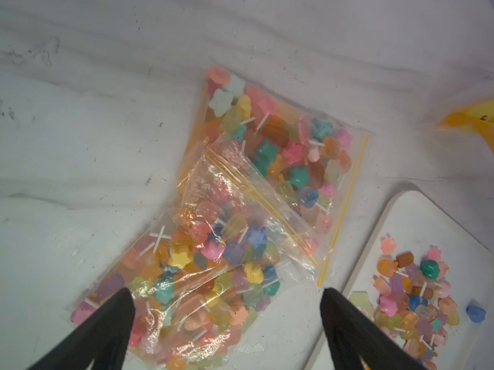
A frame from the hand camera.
Operator: Quick one: fingertip distance to the yellow zip strip near (366, 136)? Use m.
Robot: around 0.247 m
Operator: How far laterally do the gripper fingers have to travel to be aligned with the white tray near (413, 220)? Use m.
Robot: 0.245 m to the right
Operator: What is the separation between the fingertips and the ziploc bag near (223, 251)? Use m.
Robot: around 0.114 m
